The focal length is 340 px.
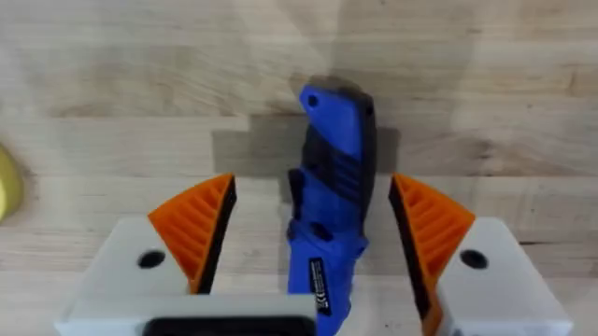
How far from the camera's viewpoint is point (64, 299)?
0.31 m

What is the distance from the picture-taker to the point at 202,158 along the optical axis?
0.815 feet

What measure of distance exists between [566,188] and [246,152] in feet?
0.77

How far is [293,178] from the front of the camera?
0.729ft

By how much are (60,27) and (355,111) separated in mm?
193

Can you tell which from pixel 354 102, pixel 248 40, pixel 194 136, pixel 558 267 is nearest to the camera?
pixel 354 102

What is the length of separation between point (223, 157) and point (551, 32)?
0.737 feet

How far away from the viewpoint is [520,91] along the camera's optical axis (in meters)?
0.22

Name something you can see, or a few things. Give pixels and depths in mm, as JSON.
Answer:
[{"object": "screwdriver", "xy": [333, 219], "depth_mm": 219}]

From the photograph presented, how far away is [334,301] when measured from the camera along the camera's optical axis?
0.24 metres

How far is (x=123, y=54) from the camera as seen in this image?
0.22 m

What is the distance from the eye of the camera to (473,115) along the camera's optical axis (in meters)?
0.23

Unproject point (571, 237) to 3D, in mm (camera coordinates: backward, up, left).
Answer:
(-266, -58, -209)

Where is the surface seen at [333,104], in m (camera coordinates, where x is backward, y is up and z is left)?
(-0.193, 0.033, -0.017)

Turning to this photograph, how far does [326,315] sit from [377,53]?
185mm

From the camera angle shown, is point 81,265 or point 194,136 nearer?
point 194,136

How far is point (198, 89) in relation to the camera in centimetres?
22.8

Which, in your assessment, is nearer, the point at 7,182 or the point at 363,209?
the point at 363,209
